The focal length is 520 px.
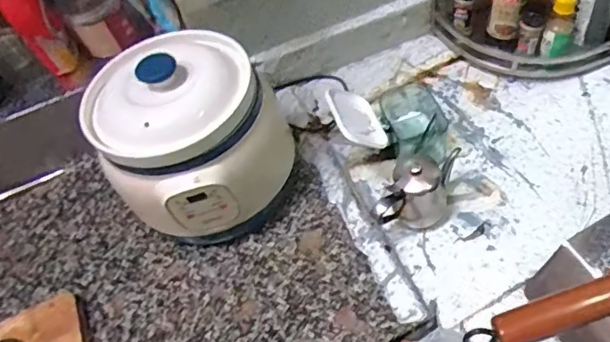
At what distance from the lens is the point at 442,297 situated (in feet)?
2.174

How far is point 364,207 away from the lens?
2.460 ft

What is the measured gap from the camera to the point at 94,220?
0.823 meters

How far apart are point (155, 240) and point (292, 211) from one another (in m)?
0.193

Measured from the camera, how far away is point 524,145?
76.7cm

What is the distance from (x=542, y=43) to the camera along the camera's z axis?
2.631 feet

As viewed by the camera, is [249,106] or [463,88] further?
[463,88]

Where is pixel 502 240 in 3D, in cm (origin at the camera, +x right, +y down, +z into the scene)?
(27.3, 9.7, 68.9)

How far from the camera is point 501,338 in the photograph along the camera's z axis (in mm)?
403

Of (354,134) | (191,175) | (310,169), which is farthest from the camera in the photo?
(310,169)

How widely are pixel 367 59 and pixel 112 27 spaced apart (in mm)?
409

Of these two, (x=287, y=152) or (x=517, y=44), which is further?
(x=517, y=44)

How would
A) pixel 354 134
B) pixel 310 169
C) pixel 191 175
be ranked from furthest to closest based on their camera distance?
1. pixel 310 169
2. pixel 354 134
3. pixel 191 175

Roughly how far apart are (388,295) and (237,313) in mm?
194

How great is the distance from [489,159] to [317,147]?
0.879 feet

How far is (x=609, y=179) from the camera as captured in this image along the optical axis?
0.704 m

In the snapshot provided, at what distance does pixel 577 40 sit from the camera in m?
0.788

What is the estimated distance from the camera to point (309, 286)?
696mm

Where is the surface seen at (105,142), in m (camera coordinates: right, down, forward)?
(-0.233, -0.036, 0.672)

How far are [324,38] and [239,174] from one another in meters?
0.323

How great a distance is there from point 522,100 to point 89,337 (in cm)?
71.1

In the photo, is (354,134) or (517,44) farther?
(517,44)

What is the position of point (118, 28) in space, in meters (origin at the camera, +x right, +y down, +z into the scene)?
(-0.262, -0.207, 0.793)
